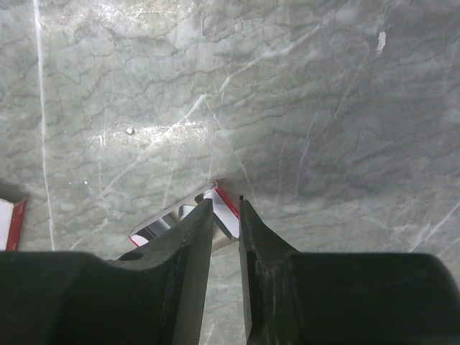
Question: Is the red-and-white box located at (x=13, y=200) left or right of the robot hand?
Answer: Left.

